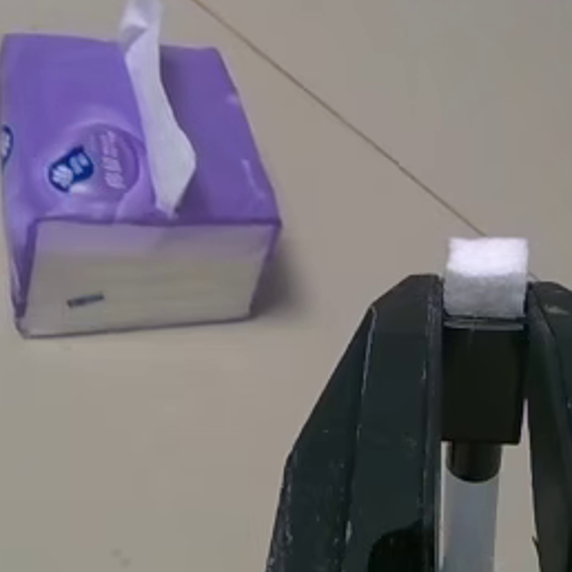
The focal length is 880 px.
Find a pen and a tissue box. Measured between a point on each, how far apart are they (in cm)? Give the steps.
Pen: pixel (482, 373), depth ≈ 12.0 cm
Tissue box: pixel (136, 196), depth ≈ 32.1 cm
Gap across the image ≈ 11.2 cm
Depth gap = 32.1 - 12.0 = 20.1 cm
Straight-line distance = √(gap across the image² + depth gap²) = √(11.2² + 20.1²) = 23.0 cm
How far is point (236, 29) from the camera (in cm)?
55.8
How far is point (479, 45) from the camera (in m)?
0.660
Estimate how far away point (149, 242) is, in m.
0.328
